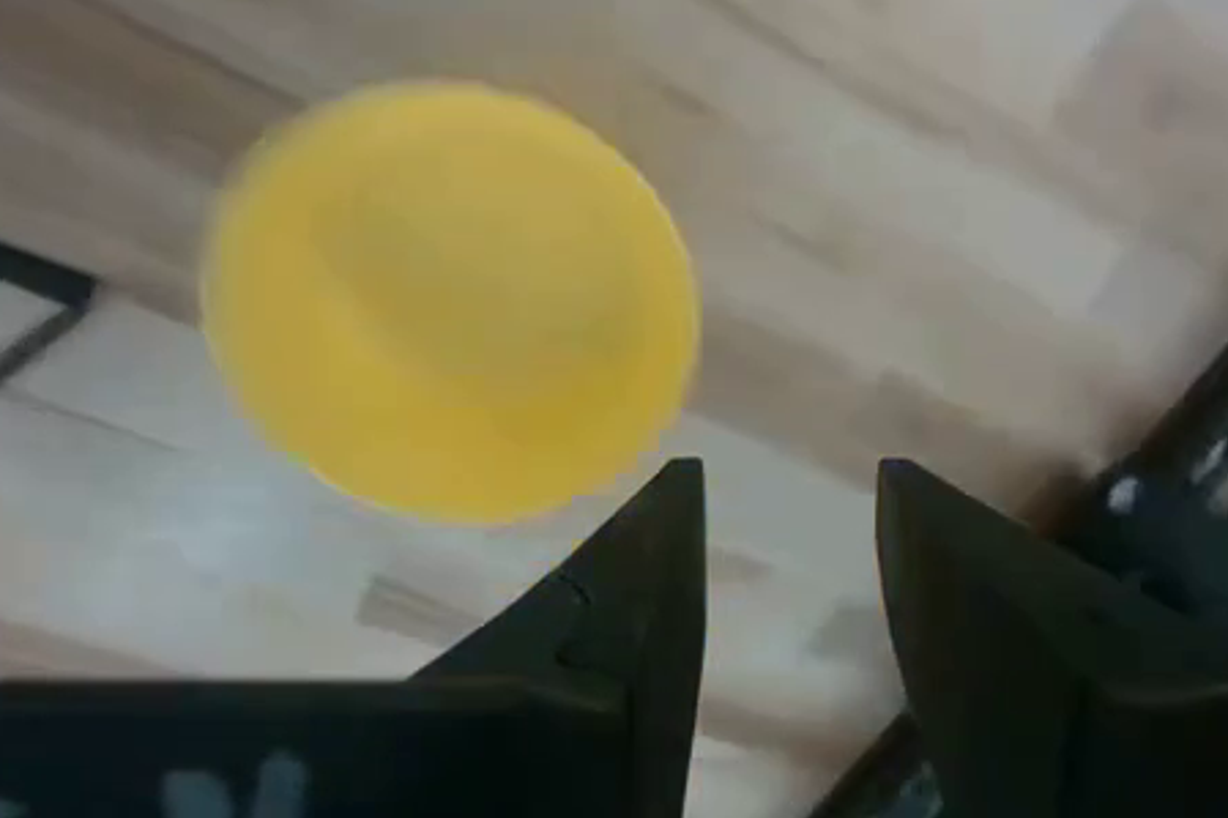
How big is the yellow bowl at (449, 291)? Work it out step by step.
Real span ≈ 12.7 cm
Edges: (203, 303), (696, 303)
Span in pixels = 696 - 203 = 493 px
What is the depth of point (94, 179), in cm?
24.4
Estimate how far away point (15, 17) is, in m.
0.225
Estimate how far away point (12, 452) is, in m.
0.277
